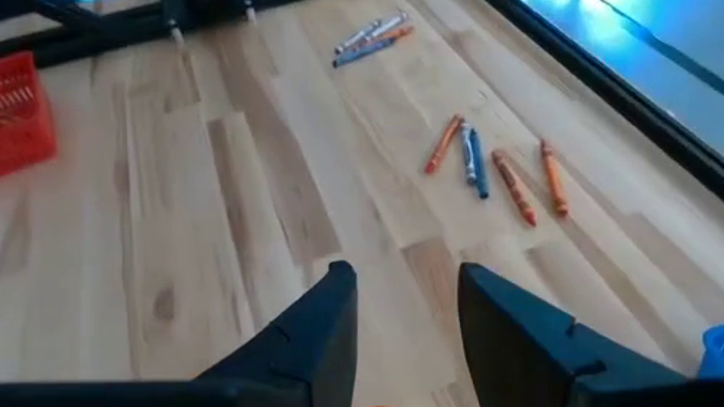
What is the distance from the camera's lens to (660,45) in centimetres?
200.5

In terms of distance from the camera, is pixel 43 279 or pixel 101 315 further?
pixel 43 279

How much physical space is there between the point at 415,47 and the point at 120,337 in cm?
45.6

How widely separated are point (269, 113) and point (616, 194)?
36.7 centimetres

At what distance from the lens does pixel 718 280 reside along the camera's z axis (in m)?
0.355

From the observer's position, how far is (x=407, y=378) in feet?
1.091

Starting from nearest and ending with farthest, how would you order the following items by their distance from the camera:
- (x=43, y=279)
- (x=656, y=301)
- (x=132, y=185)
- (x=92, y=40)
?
1. (x=656, y=301)
2. (x=43, y=279)
3. (x=132, y=185)
4. (x=92, y=40)

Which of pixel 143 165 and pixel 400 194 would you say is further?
pixel 143 165

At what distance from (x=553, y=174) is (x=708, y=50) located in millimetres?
2098

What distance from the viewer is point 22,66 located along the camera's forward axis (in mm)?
569

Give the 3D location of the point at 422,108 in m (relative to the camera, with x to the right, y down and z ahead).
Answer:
(0.067, -0.104, 0.517)

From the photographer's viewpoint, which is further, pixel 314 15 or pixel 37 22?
pixel 37 22

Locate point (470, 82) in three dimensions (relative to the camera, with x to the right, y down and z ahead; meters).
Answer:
(0.125, -0.139, 0.540)

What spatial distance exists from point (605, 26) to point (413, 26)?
1.940 meters

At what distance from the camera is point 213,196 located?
462 millimetres

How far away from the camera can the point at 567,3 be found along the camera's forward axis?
230.7 centimetres

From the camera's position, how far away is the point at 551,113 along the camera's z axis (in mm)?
494

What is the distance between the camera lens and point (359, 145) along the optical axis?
0.490 metres

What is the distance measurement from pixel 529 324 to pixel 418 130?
0.434 meters

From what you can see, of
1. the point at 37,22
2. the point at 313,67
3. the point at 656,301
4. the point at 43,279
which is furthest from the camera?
the point at 37,22

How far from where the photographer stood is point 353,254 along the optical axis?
0.404 metres

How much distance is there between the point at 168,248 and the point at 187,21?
0.389 meters

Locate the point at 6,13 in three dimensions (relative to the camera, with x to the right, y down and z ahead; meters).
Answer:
(-0.560, -0.299, 0.743)
